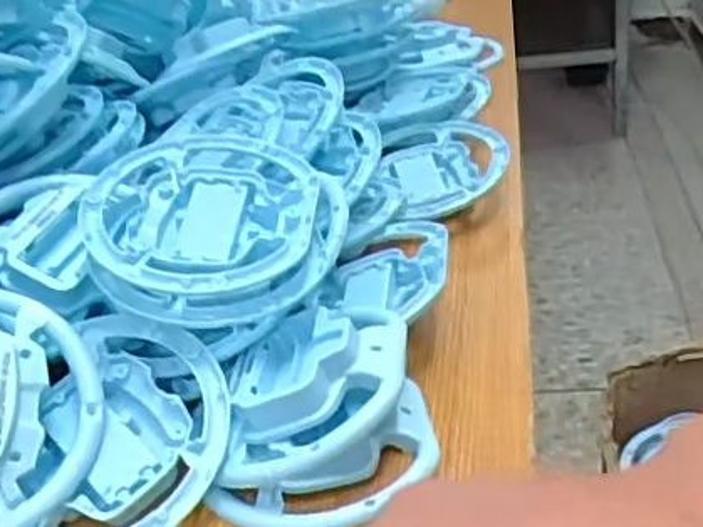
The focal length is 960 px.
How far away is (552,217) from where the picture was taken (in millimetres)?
2120

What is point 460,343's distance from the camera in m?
0.467

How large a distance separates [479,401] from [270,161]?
0.146 m

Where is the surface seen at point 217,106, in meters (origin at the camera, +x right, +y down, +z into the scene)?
(-0.077, -0.090, 0.555)

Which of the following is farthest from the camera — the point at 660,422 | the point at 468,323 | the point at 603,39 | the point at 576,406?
the point at 603,39

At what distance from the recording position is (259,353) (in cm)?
41.5

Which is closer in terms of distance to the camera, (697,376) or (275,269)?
(275,269)

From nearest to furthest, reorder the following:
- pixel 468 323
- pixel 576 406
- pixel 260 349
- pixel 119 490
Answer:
1. pixel 119 490
2. pixel 260 349
3. pixel 468 323
4. pixel 576 406

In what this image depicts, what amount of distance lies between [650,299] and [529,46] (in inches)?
24.81

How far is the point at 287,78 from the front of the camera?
0.573m

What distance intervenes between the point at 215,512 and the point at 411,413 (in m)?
0.091

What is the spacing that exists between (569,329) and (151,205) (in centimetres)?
143.2

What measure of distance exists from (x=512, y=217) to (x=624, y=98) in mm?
2178

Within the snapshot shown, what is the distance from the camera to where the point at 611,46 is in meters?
2.193

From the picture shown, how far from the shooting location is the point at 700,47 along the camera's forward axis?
8.531 feet

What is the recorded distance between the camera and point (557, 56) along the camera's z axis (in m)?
2.163

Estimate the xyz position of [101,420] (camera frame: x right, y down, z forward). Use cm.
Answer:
(-9.9, 6.2, 38.3)

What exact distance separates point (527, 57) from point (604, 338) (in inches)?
28.48

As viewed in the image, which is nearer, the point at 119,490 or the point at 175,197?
the point at 119,490

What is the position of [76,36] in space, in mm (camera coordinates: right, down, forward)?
(-139, -115, 488)

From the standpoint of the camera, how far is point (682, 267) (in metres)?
1.808

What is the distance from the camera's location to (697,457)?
0.226 meters
